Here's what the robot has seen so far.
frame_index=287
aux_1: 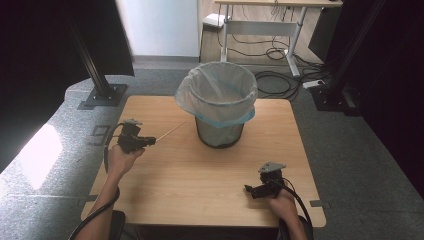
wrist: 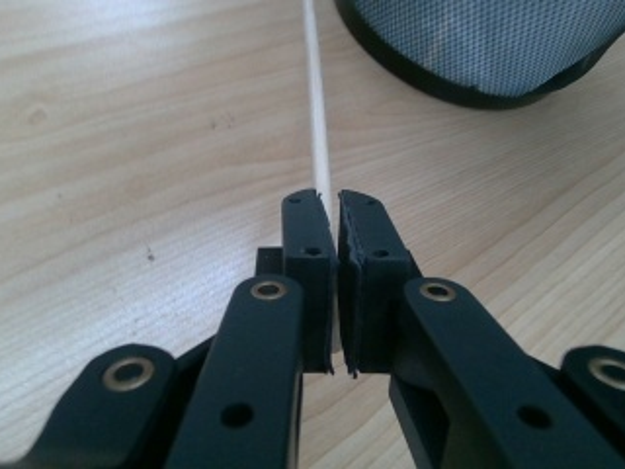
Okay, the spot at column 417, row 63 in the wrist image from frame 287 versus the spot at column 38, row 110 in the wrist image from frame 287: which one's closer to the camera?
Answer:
the spot at column 38, row 110 in the wrist image from frame 287
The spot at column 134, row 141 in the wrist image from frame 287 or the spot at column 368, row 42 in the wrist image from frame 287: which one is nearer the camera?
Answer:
the spot at column 134, row 141 in the wrist image from frame 287
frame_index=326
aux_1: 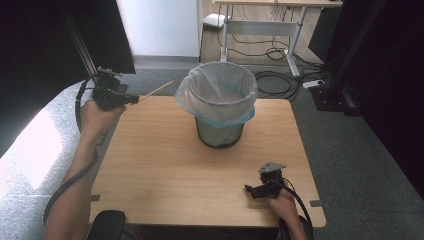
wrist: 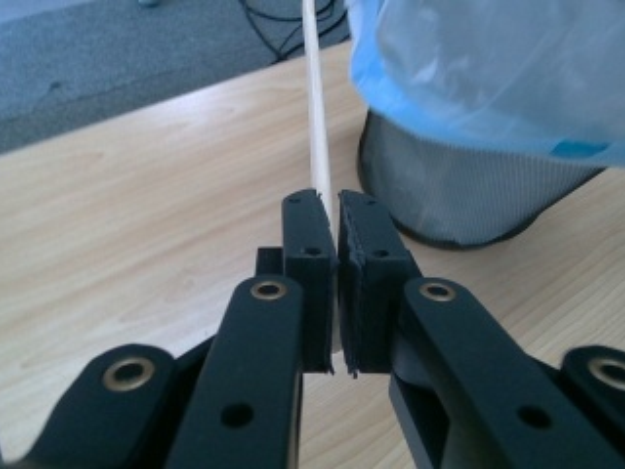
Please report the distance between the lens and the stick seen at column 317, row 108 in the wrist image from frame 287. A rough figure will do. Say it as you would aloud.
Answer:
two hundred thirty-seven millimetres
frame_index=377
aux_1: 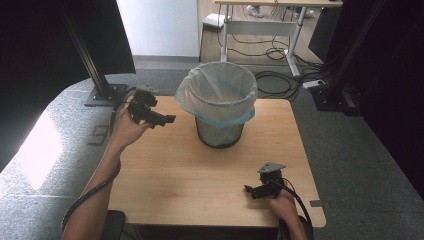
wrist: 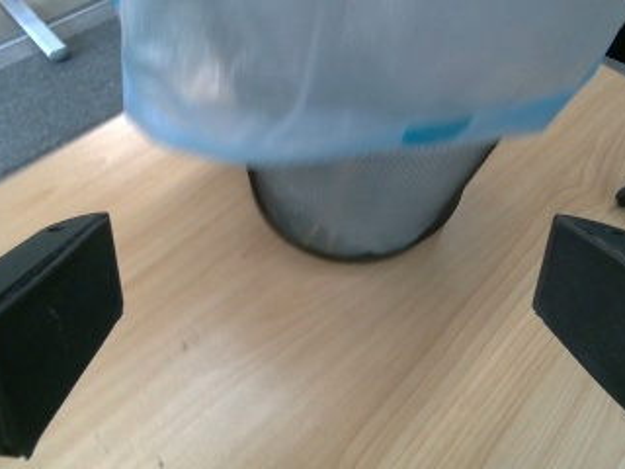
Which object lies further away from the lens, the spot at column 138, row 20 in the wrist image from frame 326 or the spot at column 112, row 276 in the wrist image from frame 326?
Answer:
the spot at column 138, row 20 in the wrist image from frame 326
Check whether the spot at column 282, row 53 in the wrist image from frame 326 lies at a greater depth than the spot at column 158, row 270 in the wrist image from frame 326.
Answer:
yes
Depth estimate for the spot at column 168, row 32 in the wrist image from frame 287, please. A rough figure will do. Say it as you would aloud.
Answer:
two hundred forty-four millimetres
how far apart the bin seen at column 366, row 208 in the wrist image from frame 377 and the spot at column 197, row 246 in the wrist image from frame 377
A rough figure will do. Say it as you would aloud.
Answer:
one hundred fifty-six millimetres
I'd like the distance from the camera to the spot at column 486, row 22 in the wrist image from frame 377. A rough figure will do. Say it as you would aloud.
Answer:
one hundred forty-seven millimetres
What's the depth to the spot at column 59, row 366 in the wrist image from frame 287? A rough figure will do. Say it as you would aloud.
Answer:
one hundred sixty-one millimetres
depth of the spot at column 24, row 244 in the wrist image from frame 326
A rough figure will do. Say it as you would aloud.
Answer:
three hundred sixty-one millimetres
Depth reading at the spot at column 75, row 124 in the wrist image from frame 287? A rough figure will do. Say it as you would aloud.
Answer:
two hundred five millimetres
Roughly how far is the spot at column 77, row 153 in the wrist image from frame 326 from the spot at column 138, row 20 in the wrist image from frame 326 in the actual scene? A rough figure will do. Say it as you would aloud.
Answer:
one thousand two hundred forty millimetres
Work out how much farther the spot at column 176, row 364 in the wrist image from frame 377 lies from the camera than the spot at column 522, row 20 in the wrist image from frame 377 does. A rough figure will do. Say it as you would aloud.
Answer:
one hundred sixty-five millimetres
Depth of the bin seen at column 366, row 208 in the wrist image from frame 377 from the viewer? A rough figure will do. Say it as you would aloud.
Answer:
two hundred ninety millimetres
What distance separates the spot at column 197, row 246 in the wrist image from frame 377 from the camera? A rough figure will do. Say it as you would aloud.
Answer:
three hundred sixty-three millimetres
